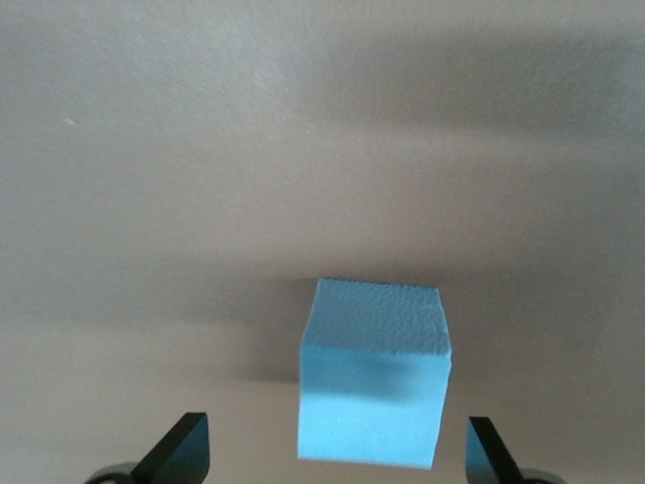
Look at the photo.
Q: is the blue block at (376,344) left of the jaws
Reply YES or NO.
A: NO
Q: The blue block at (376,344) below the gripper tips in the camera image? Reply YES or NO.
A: NO
